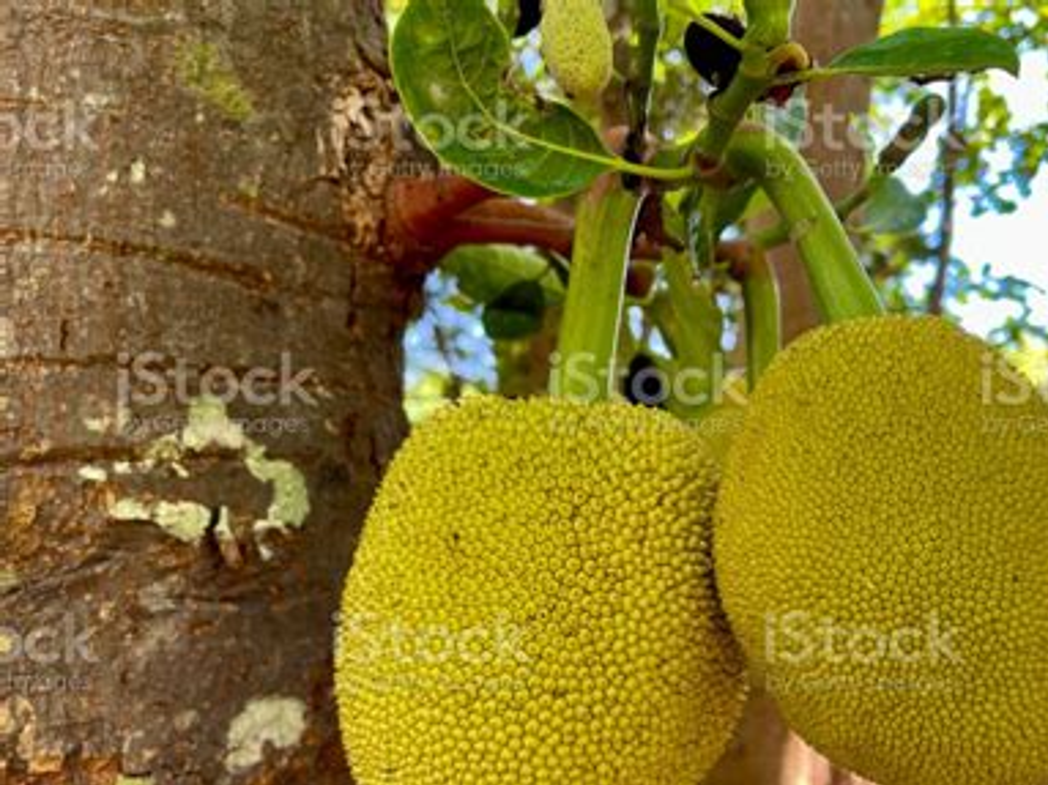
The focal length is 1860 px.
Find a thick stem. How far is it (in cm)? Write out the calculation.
Pixel: (597, 294)
Edge pixels: (581, 397), (614, 176)
Size in pixels = √((614 − 581)² + (397 − 176)²) = 223 px
Actual size ≈ 13.6 cm
Distance = focal length × actual size ÷ size in pixels = 1860 × 13.6 ÷ 223 = 113.4 cm
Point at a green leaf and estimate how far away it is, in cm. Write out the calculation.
Pixel: (928, 53)
Edge pixels: (816, 72), (1013, 50)
Size in pixels = √((1013 − 816)² + (72 − 50)²) = 198 px
Actual size ≈ 10.9 cm
Distance = focal length × actual size ÷ size in pixels = 1860 × 10.9 ÷ 198 = 102.4 cm
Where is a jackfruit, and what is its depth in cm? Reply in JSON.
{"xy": [534, 641], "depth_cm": 96.7}
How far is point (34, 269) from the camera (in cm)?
98.7
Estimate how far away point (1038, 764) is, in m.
0.969
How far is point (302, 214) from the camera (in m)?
1.086
